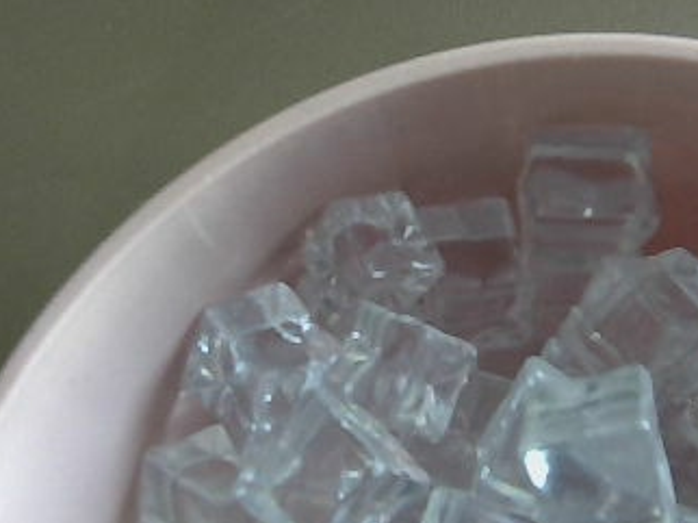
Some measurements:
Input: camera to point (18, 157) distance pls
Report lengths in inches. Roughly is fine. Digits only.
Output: 10
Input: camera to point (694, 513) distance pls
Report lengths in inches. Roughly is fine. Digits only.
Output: 7
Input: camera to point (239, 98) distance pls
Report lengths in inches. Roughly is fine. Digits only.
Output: 10
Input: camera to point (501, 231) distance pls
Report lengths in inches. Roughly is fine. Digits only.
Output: 7
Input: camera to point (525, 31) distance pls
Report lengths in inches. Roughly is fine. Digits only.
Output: 9
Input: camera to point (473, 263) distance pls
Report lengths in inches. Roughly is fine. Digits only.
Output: 8
